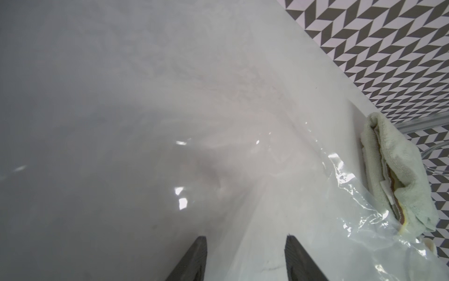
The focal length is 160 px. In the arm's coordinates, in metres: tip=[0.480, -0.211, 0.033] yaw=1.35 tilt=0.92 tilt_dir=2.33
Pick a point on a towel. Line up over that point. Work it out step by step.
Towel: at (396, 176)
Spot straight below the gripper: (211, 226)
Error right in the image ~ 0.298 m
Error up in the image ~ 0.042 m
Image right, in the arm's axes = (cos(yaw), sin(yaw)) = (cos(1.35), sin(1.35)) = (0.219, 0.976)
Image up, in the arm's axes = (-sin(yaw), cos(yaw)) = (-0.976, 0.219)
Move = error right * image right + error up * image up = 0.298 * (0.219, 0.976) + 0.042 * (-0.976, 0.219) = (0.024, 0.300) m
New position = tip + move = (0.480, -0.211) + (0.024, 0.300) = (0.504, 0.089) m
Distance to move = sqrt(0.024**2 + 0.300**2) = 0.301 m
Already lined up (within 0.02 m)? 0.301 >= 0.02, so no
